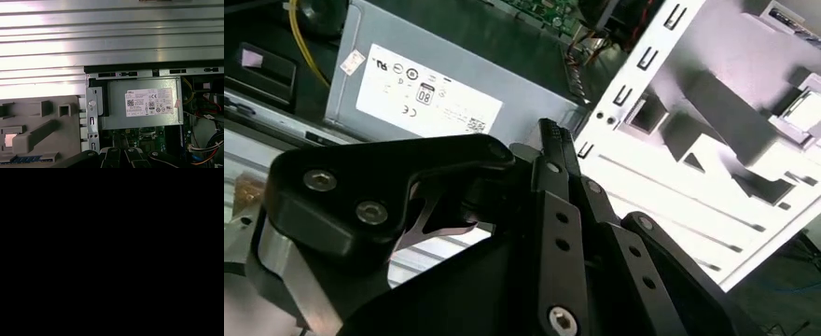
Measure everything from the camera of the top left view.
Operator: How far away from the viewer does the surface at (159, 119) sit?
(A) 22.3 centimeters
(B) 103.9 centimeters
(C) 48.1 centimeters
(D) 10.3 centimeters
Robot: A
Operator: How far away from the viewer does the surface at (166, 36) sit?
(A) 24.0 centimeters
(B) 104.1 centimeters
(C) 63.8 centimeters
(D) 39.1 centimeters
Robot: D
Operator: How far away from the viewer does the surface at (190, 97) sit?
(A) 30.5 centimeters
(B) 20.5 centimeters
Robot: A
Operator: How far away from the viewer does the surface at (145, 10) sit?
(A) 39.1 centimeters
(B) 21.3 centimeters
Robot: A
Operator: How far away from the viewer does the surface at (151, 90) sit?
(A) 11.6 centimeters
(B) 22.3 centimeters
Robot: B
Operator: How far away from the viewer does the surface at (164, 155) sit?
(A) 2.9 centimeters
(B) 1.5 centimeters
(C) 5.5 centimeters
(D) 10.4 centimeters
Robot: D
